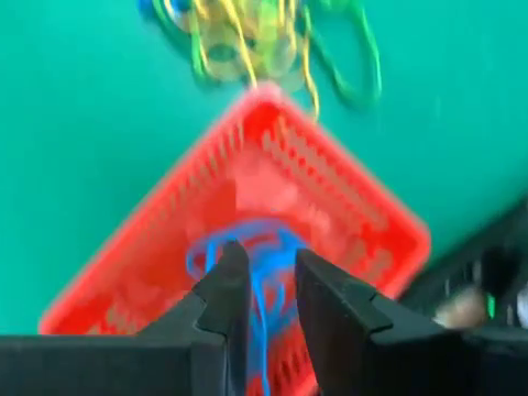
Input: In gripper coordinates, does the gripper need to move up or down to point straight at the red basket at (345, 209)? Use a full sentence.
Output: In the gripper's frame, the vertical direction toward the red basket at (345, 209) is down.
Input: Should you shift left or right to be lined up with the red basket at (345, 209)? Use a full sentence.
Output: To grasp the red basket at (345, 209), the jaws have to slide right.
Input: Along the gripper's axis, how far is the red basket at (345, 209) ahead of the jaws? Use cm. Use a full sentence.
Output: The approach-axis offset between the TCP and the red basket at (345, 209) is 9.3 centimeters.
